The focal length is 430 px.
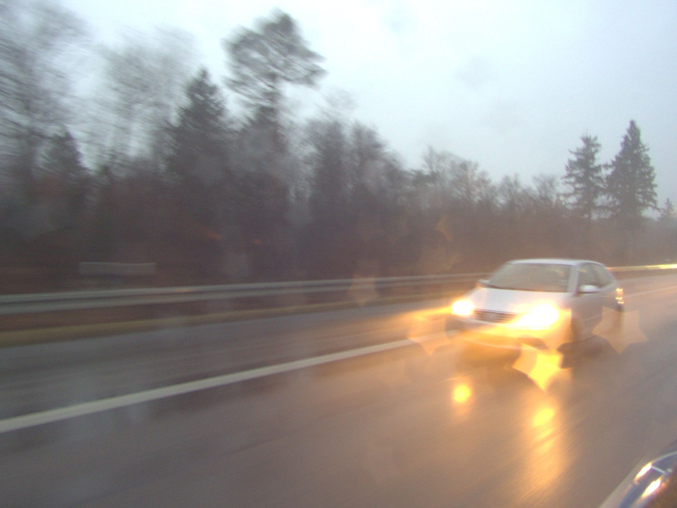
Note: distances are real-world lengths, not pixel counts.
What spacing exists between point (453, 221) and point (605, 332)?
221ft

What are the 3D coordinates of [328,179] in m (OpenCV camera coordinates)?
(-0.92, -6.09, 36.88)

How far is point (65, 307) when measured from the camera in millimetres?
7651

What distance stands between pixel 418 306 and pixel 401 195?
36.4m

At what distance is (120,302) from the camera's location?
833cm

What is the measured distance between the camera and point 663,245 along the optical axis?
59014 millimetres

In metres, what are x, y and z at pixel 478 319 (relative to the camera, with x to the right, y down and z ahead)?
(2.17, 0.97, 6.83)

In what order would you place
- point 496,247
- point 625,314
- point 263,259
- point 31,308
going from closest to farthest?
point 31,308 < point 625,314 < point 263,259 < point 496,247

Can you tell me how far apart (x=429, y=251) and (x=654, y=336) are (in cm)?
3206

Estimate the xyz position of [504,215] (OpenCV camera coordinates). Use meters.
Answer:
(26.37, -5.96, 70.53)

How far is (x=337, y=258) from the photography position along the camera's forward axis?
3091cm

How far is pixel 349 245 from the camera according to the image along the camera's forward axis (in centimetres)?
3133

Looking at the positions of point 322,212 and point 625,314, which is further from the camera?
point 322,212

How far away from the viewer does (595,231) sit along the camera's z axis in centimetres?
6493

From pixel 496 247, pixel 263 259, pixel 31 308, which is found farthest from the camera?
pixel 496 247

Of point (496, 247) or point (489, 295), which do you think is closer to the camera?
point (489, 295)

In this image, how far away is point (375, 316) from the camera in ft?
34.9

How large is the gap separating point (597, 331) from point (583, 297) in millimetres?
744

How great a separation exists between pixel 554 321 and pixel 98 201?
36628mm

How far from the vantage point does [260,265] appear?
96.6 feet

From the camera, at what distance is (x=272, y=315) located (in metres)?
10.3

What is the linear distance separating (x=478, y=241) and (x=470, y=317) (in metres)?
43.4

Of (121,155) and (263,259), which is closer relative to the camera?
(263,259)
